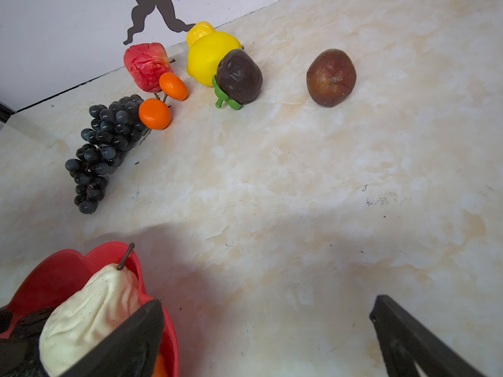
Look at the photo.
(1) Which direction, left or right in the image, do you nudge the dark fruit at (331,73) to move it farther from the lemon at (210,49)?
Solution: right
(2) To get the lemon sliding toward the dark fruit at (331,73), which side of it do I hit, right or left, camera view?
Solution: left
